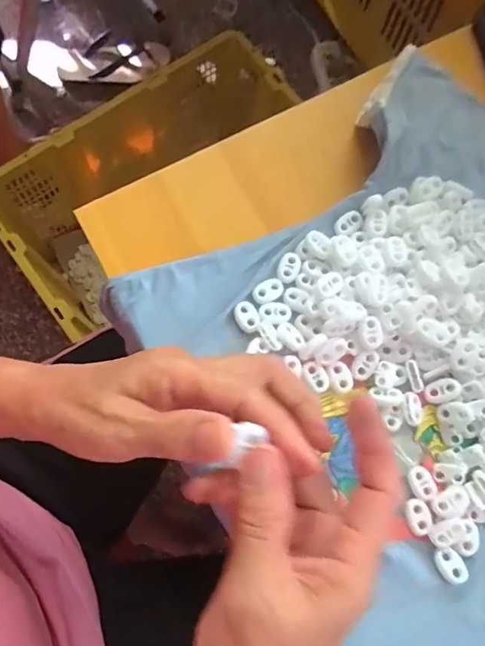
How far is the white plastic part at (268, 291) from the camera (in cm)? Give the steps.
Opposite edges: (252, 296), (283, 286)
Actual size ≈ 2.3 cm
Apparent size = √((283 − 252)² + (296 − 286)²) = 33 px
Focal length ≈ 480 px
Depth = focal length × actual size / apparent size = 480 × 2.3 / 33 = 33.5 cm
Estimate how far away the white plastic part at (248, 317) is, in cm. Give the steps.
Opposite edges: (247, 301), (247, 334)
Actual size ≈ 2.3 cm
Apparent size = 334 − 301 = 33 px
Depth = focal length × actual size / apparent size = 480 × 2.3 / 33 = 33.5 cm
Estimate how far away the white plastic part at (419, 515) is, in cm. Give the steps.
Opposite edges: (411, 498), (426, 535)
Actual size ≈ 2.5 cm
Apparent size = √((426 − 411)² + (535 − 498)²) = 40 px
Depth = focal length × actual size / apparent size = 480 × 2.5 / 40 = 30.0 cm
